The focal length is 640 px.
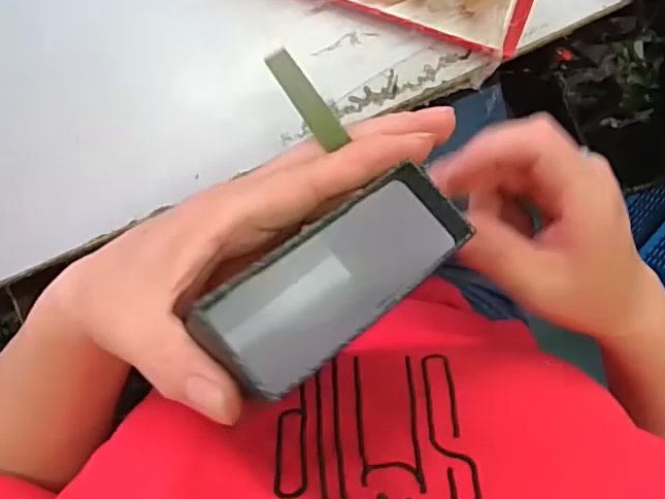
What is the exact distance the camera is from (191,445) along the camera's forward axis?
24.9 centimetres

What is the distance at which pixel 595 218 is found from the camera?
249mm

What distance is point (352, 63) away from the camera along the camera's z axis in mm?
345

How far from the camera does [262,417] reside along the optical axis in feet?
0.850

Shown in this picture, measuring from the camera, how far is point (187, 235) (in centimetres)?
22.6

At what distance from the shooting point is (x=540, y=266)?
0.260 metres

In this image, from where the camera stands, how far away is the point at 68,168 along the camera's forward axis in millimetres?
343
